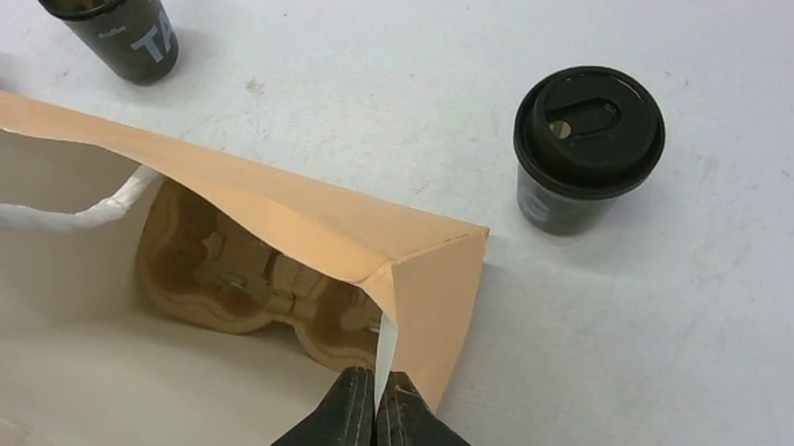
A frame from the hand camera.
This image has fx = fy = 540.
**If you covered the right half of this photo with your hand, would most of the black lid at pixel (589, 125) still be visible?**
no

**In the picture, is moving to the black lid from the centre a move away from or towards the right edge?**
towards

